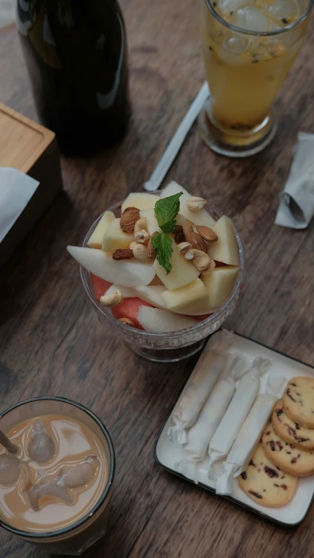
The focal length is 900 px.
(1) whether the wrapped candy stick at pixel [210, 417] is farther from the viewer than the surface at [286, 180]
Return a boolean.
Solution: False
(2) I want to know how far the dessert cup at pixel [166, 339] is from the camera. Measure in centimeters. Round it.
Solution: Roughly 67 cm
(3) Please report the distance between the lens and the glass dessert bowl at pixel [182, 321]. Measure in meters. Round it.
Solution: Roughly 0.67 m
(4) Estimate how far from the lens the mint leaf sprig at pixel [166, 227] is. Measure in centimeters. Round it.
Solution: Roughly 65 cm
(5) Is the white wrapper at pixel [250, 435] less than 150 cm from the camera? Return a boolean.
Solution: True
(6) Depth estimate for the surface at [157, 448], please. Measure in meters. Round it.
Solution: Roughly 0.70 m
